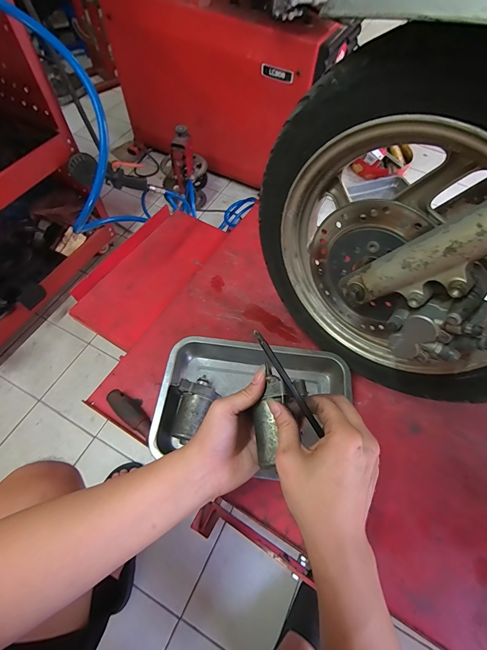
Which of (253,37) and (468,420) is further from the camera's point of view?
(253,37)

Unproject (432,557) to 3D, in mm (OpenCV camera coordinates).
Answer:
(269, 331, 428)

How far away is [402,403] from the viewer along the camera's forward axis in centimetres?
53.6

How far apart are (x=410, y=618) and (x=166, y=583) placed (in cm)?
52.8

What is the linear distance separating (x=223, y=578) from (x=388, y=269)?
0.74m

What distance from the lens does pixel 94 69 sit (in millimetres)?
1660

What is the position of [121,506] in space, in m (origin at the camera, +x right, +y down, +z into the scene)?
(-0.111, 0.164, 0.271)

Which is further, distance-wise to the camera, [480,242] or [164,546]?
[164,546]

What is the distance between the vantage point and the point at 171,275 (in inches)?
25.62

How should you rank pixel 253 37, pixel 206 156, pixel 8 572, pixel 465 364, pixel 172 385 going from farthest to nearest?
pixel 206 156 → pixel 253 37 → pixel 172 385 → pixel 465 364 → pixel 8 572

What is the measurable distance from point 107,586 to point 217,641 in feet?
1.33

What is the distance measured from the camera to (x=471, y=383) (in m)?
0.38

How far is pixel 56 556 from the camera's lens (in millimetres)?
246

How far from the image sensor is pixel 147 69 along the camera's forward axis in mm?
1061

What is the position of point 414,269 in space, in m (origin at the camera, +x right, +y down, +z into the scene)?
(0.163, -0.053, 0.286)

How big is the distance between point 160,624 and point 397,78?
96.3cm

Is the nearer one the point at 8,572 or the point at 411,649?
the point at 8,572

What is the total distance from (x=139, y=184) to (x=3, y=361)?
2.176ft

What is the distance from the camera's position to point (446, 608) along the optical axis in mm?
400

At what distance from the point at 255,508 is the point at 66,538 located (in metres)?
0.28

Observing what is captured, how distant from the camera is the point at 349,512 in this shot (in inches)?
9.52

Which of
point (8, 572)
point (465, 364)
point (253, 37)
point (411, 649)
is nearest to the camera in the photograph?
point (8, 572)

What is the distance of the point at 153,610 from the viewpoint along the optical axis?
63.2cm
